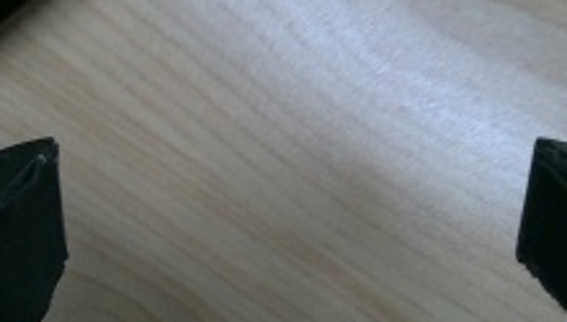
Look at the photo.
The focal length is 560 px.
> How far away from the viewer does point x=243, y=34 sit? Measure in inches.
About 5.4 in
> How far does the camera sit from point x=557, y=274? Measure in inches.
About 3.5 in
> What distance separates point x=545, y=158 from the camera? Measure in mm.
About 89 mm
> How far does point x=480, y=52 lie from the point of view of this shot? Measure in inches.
About 5.7 in
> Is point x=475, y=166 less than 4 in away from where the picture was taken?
No
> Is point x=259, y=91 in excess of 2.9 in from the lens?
Yes
